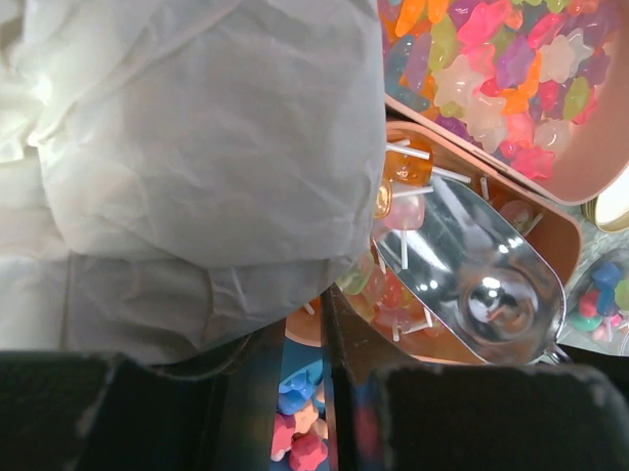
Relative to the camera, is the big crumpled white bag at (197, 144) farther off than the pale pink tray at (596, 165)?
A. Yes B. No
B.
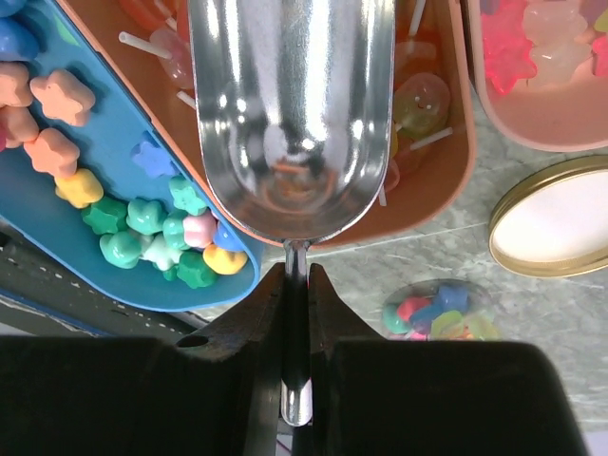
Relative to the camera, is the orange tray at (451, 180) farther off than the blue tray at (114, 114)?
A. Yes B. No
B.
